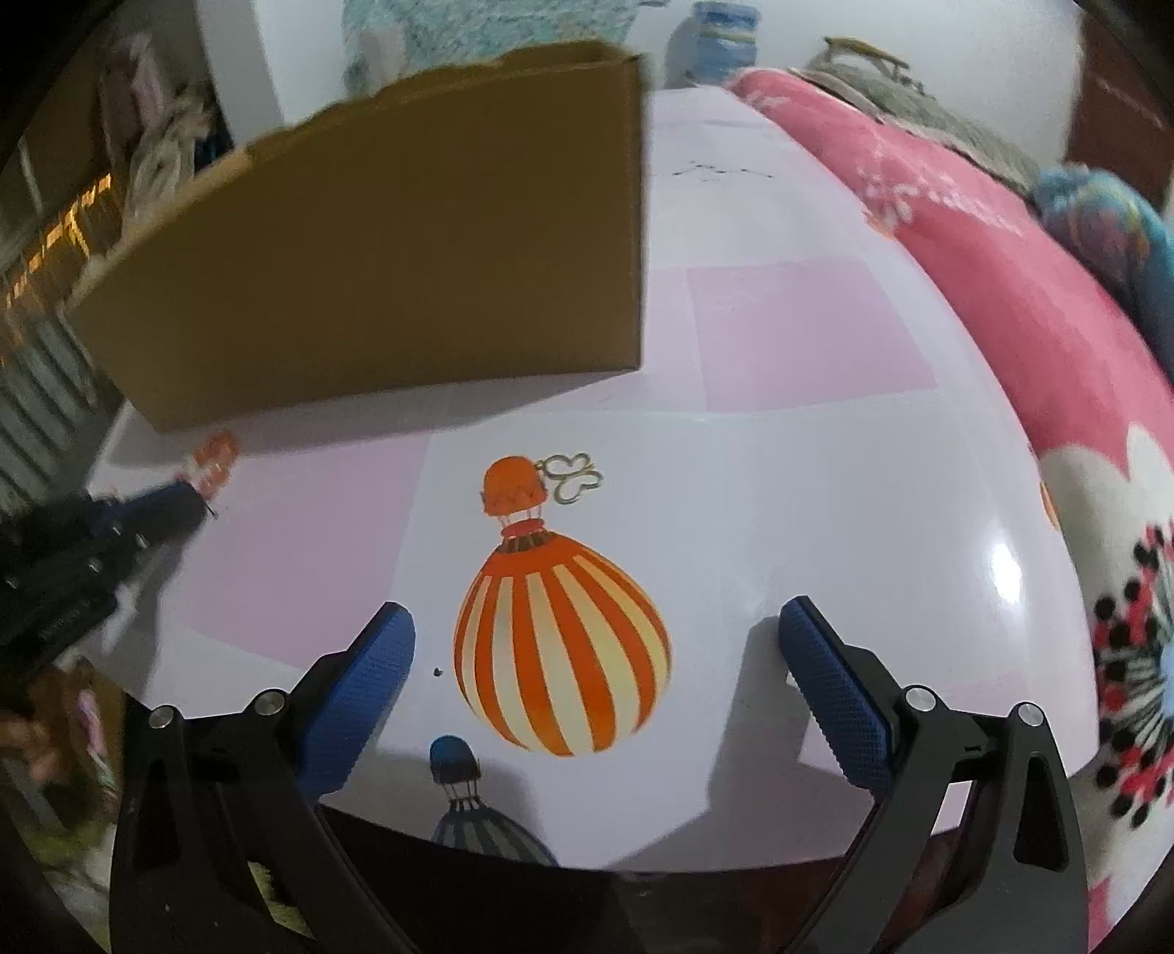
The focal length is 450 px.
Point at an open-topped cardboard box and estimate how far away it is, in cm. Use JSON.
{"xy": [404, 257], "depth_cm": 11.5}
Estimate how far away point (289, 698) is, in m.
0.063
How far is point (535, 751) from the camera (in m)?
0.102
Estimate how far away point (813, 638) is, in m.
0.089
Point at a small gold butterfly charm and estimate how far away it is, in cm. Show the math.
Position in the image: (577, 478)
Edges: (545, 485), (596, 465)
Span in the image = √((596 − 545)² + (485 − 465)²) = 55 px
Actual span ≈ 1.7 cm
Depth = focal length × actual span / span in the image = 450 × 1.7 / 55 = 13.9 cm
